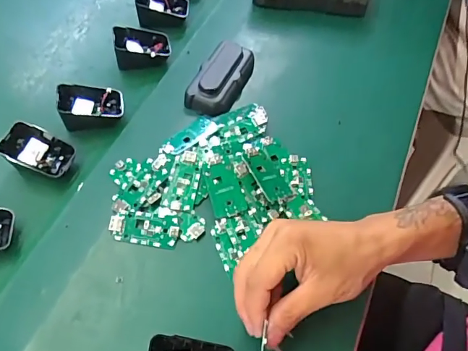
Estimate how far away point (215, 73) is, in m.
0.48
